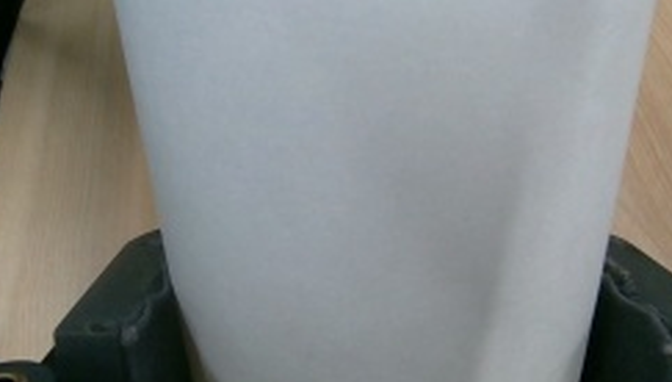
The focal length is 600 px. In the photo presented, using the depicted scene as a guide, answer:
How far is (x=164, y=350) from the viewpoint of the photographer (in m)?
0.075

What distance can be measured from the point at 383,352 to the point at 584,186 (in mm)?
27

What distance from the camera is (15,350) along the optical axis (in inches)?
8.10

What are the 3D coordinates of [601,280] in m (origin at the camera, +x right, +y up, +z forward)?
(0.035, -0.012, 0.080)

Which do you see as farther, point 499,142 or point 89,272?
point 89,272

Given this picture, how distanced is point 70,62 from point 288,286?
289mm

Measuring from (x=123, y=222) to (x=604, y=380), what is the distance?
0.200 m

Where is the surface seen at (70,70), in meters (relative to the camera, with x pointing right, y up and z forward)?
(-0.134, 0.060, 0.303)

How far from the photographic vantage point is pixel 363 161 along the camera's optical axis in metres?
0.054

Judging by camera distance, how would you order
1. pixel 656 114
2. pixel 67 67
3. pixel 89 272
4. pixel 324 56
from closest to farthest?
pixel 324 56
pixel 89 272
pixel 656 114
pixel 67 67

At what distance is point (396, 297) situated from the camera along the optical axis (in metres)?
0.060

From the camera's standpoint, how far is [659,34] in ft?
0.908

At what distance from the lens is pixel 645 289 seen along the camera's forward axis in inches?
2.98

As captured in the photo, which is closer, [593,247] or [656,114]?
[593,247]

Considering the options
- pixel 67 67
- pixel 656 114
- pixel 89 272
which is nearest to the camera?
pixel 89 272

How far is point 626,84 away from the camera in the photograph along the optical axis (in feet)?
0.197

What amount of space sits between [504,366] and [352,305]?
0.77 inches

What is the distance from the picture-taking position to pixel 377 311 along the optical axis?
0.061 meters

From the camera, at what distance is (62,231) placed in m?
0.238

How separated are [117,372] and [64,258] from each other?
0.183 metres

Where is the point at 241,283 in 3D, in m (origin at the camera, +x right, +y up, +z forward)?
(-0.010, -0.010, 0.065)

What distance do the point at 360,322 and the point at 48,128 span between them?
25.8 cm
